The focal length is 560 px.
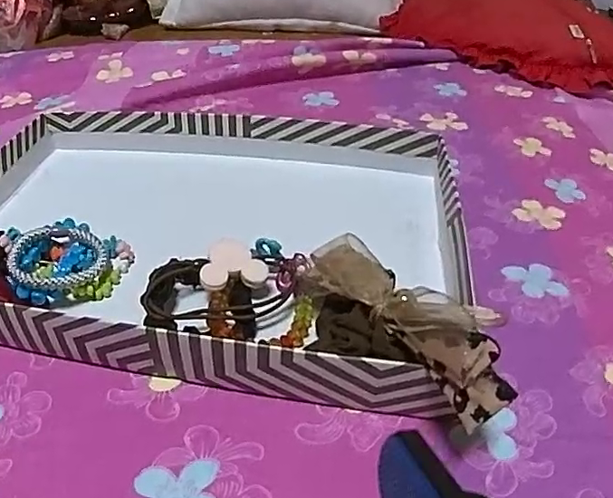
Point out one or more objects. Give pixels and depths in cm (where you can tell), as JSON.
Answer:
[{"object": "blue beaded bracelet", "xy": [61, 253]}, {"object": "gauzy beige ribbon bow", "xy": [387, 299], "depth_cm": 24.7}, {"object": "tray", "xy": [205, 358], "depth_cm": 23.9}]

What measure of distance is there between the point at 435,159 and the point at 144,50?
16.87 inches

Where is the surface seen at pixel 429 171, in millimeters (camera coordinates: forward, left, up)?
(414, -95, 59)

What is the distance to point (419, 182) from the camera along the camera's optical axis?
0.410 m

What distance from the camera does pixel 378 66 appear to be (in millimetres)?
615

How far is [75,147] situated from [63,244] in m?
0.153

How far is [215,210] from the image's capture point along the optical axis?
1.215ft

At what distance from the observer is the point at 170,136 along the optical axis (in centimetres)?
42.6

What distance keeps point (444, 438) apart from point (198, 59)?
0.519 metres

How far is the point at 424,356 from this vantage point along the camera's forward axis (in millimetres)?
225

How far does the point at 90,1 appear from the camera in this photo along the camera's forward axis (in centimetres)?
83.5

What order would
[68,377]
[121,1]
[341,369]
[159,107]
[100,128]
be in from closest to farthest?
[341,369], [68,377], [100,128], [159,107], [121,1]

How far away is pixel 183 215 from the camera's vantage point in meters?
0.365

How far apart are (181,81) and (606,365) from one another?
0.450 m

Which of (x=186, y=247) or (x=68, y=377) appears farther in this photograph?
(x=186, y=247)

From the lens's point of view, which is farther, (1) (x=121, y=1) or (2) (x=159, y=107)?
(1) (x=121, y=1)

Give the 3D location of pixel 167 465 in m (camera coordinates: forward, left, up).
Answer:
(0.220, 0.057, -0.094)

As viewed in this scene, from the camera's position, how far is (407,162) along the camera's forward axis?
413 millimetres
